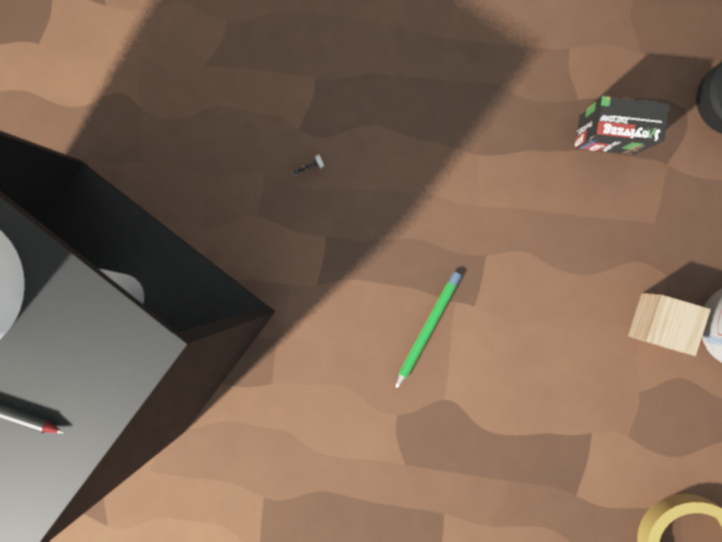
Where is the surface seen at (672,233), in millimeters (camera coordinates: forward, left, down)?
(666, -320, -38)

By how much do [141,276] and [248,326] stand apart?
0.18m

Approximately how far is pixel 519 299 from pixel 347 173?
0.23 m

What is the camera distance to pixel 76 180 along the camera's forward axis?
2.225 feet

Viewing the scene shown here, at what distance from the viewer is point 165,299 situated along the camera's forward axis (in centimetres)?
67.4

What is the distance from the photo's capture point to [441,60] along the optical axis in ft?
2.21

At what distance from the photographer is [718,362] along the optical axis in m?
0.66

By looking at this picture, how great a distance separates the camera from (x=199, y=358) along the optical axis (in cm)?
44.4

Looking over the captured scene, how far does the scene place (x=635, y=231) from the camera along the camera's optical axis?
0.67 meters

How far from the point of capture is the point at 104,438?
37.2 cm

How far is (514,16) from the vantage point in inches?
26.44

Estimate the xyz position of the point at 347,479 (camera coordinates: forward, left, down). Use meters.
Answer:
(0.678, 0.015, 0.226)

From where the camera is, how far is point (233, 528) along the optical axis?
682 mm

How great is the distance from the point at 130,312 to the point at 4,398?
0.320 feet

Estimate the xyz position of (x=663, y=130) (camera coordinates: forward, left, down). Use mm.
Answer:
(597, -280, -130)
